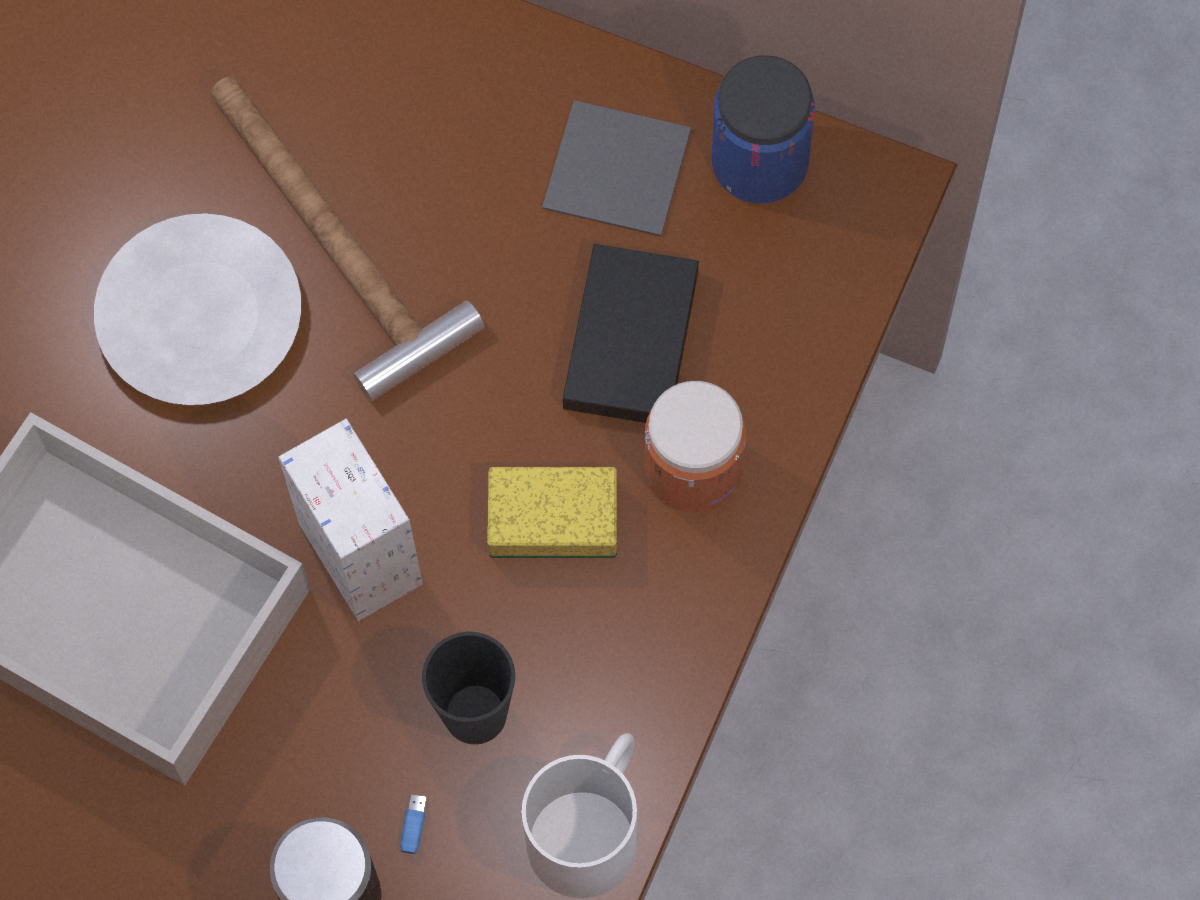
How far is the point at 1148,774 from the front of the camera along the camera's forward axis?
10.040ft

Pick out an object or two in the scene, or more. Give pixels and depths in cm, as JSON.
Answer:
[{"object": "plate", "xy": [197, 309], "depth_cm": 256.6}, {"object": "sponge", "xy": [552, 512], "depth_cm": 247.0}]

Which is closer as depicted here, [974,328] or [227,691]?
[227,691]

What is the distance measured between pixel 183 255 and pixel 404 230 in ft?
0.596

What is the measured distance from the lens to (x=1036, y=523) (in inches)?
124.08

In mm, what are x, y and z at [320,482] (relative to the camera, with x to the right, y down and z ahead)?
(-208, 24, 2351)

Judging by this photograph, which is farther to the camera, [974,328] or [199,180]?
[974,328]

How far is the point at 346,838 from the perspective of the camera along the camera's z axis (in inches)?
90.67

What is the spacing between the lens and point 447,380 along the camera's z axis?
2546 millimetres

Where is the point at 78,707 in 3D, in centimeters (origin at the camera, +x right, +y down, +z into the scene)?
(-39.5, 19.5, 238.7)

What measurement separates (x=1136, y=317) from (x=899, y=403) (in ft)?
0.862

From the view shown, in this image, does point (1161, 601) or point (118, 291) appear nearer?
point (118, 291)

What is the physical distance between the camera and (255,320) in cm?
256.2

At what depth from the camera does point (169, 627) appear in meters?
2.473

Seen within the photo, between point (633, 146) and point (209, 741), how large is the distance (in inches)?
23.87

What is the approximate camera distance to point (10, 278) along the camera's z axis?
2583 millimetres

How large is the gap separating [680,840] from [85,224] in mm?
875

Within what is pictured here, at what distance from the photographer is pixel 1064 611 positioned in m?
3.119
